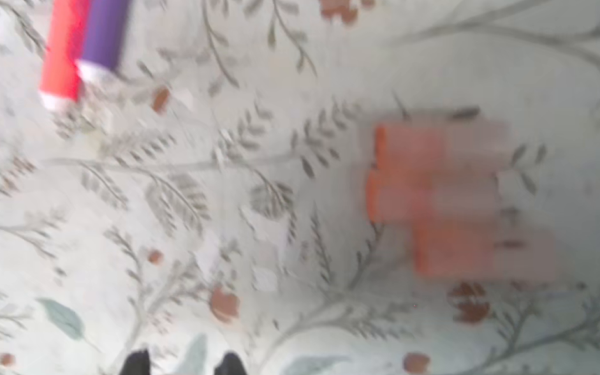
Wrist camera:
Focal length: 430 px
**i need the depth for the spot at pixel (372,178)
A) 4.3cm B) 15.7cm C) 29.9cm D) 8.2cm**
B

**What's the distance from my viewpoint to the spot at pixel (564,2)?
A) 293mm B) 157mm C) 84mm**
B

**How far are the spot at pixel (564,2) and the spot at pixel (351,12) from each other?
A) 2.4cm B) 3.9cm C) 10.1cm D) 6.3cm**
D

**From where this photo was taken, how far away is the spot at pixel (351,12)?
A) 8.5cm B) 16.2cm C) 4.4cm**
B

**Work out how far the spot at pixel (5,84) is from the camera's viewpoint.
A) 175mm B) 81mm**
A

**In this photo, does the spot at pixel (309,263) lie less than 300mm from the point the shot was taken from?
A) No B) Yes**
B

